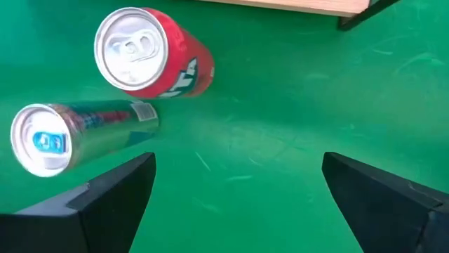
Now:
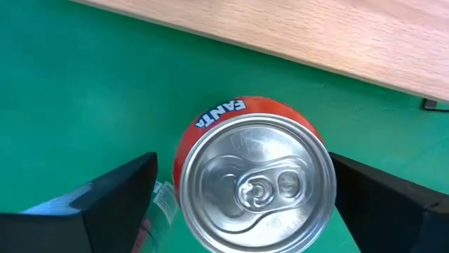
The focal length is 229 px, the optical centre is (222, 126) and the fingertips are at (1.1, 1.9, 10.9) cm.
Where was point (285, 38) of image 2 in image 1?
out of view
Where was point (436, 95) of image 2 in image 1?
[316, 6]
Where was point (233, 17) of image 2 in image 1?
out of view
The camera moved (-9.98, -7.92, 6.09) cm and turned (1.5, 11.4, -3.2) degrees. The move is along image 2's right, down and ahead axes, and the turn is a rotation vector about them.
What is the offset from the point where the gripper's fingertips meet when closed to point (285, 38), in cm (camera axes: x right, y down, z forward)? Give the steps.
In image 1: out of view, so can't triangulate
Depth by eye ≈ 14.9 cm
Right of the camera = (x - centre x) · depth / focal length = (285 - 222) · 14.9 / 229 = 4.1 cm
Down from the camera = (y - centre y) · depth / focal length = (38 - 126) · 14.9 / 229 = -5.7 cm
From the fingertips = (right, down, depth) - fingertips = (4.1, -5.7, 14.9) - (1.1, 1.9, 10.9) = (3.0, -7.6, 4.0) cm
Would closing now pinch that exact spot? no
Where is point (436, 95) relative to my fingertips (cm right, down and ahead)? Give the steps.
In image 1: (316, 6)
Lens distortion: small
With the camera's turn undone = (316, 6) rotated by (-1.5, -11.4, 3.2) degrees = (271, 24)
Disparity in x = 271 - 436 = -165 px
Pixels from centre = 271 - 222 = 49 px
Depth = (focal length · move right - pixels from centre · move ahead) / disparity = (229 · (-9.98) - 49 · 6.09) / (-165) = (-2285.42 - 298.41) / (-165) = -2583.83 / (-165) = 15.7 cm
Right of the camera ≈ 14.9 cm
Down from the camera ≈ -2.2 cm
From the fingertips = (right, down, depth) - fingertips = (14.9, -2.2, 15.7) - (1.1, 1.9, 10.9) = (13.8, -4.1, 4.8) cm
Would closing now pinch that exact spot? no
